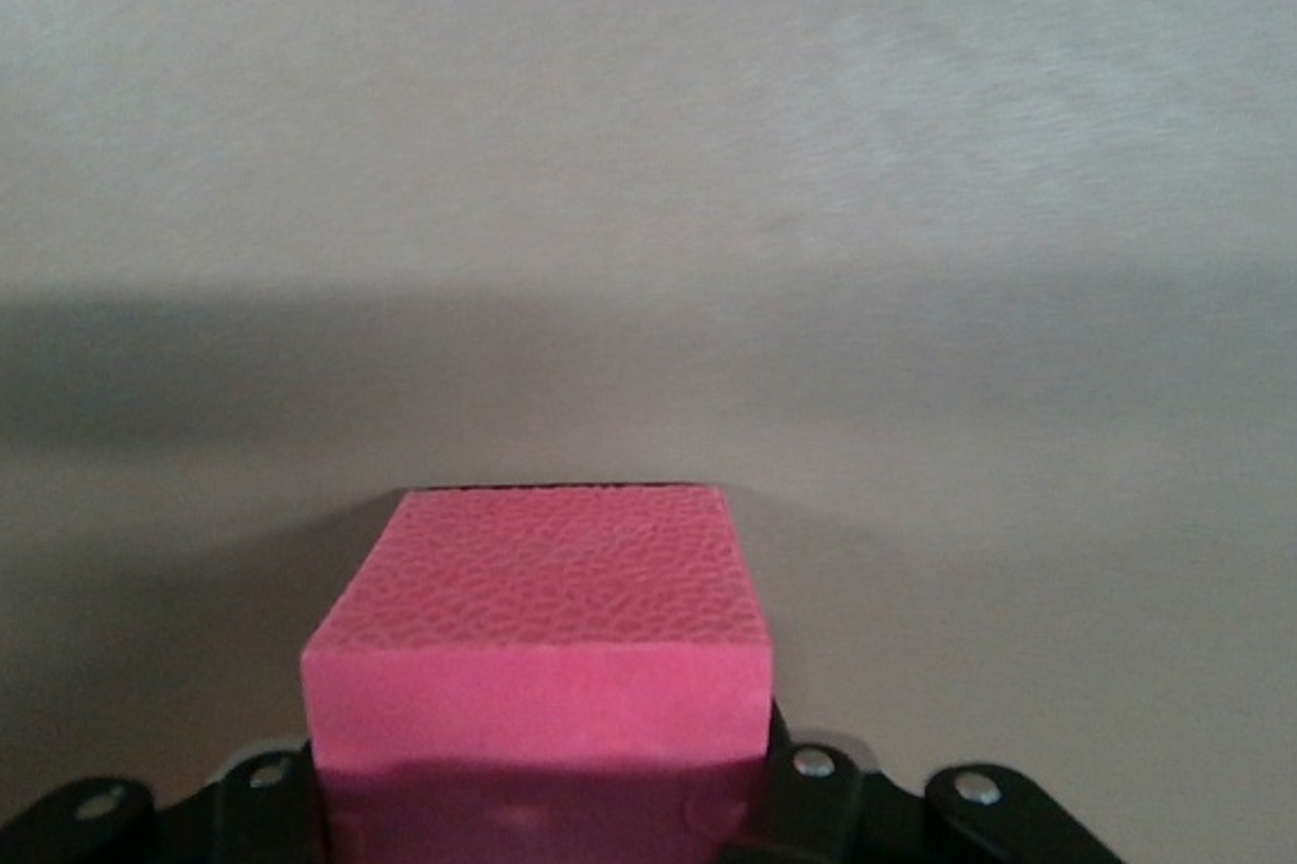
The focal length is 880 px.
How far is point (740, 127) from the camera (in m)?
0.163
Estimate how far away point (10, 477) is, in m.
0.170
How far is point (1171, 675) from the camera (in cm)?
18.0
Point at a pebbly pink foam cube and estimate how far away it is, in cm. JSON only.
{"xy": [537, 671], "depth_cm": 10.5}
